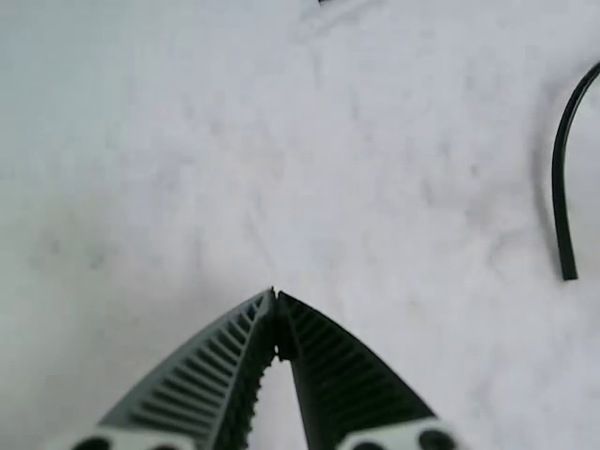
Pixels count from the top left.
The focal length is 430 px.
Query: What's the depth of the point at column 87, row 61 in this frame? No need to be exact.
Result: It's about 0.20 meters away.
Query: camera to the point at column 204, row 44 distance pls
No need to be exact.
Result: Approximately 0.20 meters.
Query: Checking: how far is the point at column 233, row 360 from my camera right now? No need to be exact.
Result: 0.10 meters from the camera.
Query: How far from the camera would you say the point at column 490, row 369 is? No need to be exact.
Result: Roughly 0.14 meters from the viewpoint.
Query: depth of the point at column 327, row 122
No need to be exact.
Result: It's about 0.18 meters away.
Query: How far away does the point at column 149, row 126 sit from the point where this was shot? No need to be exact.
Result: About 0.19 meters.
